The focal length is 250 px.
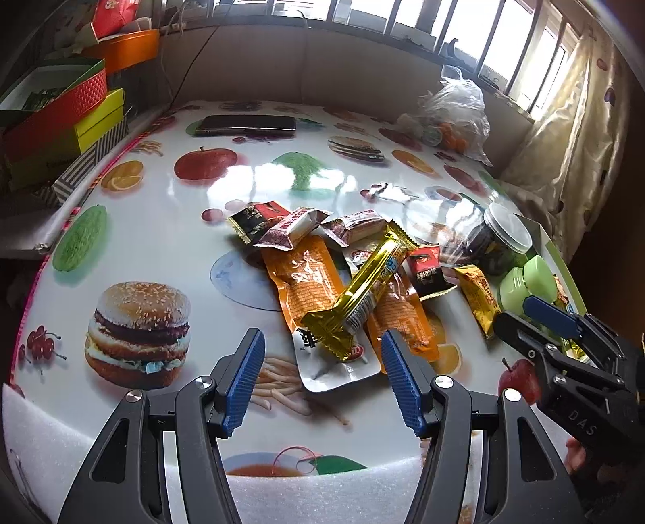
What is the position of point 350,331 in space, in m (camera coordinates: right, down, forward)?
(0.018, 0.037, 0.147)

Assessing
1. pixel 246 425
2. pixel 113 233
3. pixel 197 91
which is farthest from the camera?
pixel 197 91

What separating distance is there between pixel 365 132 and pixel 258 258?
36.7 cm

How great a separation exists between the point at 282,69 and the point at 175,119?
26.8 cm

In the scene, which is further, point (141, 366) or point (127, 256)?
point (127, 256)

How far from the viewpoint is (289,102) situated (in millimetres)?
486

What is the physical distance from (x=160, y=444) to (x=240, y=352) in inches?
2.05

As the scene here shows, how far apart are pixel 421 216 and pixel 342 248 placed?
0.426 feet

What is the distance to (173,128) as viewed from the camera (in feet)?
1.046

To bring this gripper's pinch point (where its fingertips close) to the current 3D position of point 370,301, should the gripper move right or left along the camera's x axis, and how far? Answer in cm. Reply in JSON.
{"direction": "right", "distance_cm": 3.3}

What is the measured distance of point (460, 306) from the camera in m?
0.207

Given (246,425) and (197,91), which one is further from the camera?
(197,91)

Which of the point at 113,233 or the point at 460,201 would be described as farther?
the point at 460,201

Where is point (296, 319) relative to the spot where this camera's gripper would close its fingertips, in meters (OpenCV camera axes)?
(-0.015, -0.002, 0.032)

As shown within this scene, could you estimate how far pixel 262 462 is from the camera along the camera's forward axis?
0.363ft

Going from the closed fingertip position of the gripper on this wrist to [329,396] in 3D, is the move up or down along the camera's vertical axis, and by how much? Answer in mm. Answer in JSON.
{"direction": "down", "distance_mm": 45}

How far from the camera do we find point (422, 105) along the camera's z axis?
42.4 cm

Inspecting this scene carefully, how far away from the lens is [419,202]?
11.67 inches

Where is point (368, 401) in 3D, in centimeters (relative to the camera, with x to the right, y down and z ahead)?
(3.1, 8.6, 14.6)

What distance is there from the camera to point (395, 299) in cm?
18.6

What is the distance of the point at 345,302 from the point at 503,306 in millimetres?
184

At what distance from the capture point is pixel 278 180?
264 millimetres

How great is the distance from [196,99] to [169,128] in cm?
18.6

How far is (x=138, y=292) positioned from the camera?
15.4 centimetres

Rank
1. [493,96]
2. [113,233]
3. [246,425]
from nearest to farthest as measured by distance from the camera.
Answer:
[246,425]
[113,233]
[493,96]

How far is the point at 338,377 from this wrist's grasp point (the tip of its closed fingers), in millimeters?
36

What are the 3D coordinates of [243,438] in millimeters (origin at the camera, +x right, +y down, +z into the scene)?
(-46, 100, 117)
